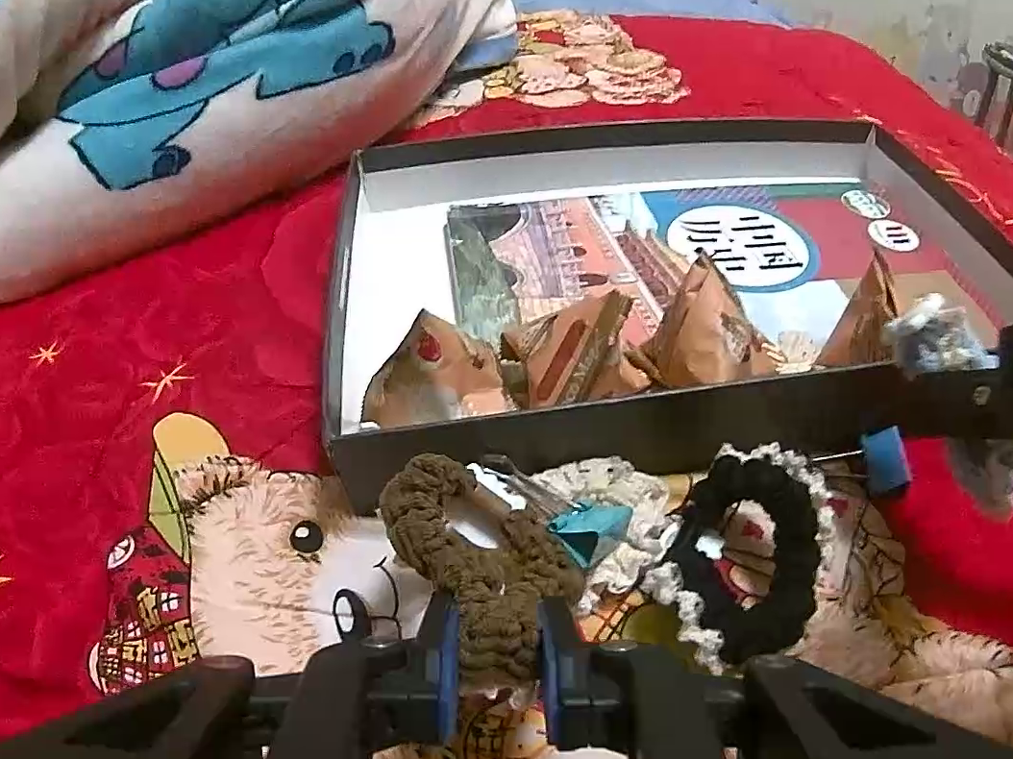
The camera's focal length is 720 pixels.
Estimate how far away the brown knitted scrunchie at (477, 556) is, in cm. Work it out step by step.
Actual span ≈ 2.8 cm
Opposite edges: (437, 588), (546, 530)
Span in pixels = √((546 − 437)² + (588 − 530)²) = 123 px
Distance = focal length × actual span ÷ span in pixels = 720 × 2.8 ÷ 123 = 16.4 cm
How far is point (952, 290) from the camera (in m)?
0.304
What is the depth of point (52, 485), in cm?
25.6
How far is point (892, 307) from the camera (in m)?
0.244
